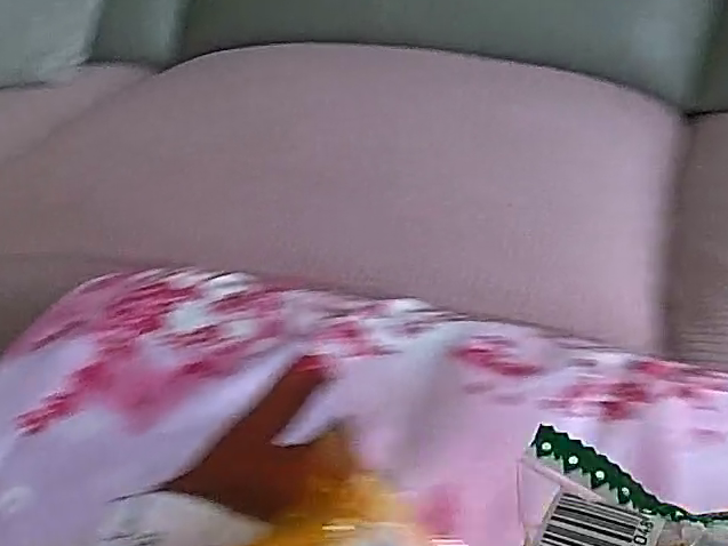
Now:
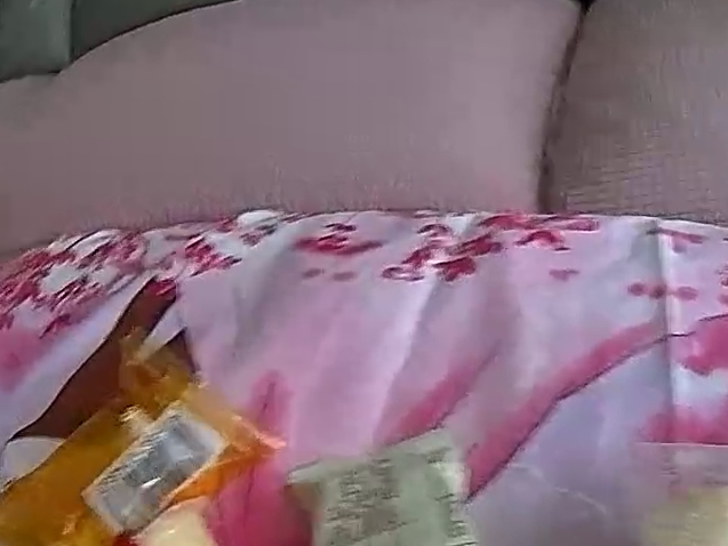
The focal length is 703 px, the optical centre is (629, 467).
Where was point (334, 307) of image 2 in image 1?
[502, 430]
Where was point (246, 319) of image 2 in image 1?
[413, 421]
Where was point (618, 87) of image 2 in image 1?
out of view
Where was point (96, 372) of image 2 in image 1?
[253, 443]
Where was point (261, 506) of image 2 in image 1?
out of view
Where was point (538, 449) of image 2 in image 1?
out of view
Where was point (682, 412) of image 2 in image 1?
out of view
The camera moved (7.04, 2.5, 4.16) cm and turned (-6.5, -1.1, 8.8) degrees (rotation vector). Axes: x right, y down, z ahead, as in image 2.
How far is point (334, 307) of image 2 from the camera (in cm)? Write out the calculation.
Match in image 1: (502, 430)
Lens distortion: too large to triangulate
Depth by eye ~ 28.6 cm
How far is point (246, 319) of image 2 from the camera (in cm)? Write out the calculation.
Match in image 1: (413, 421)
Lens distortion: too large to triangulate
Depth by eye ~ 28.3 cm
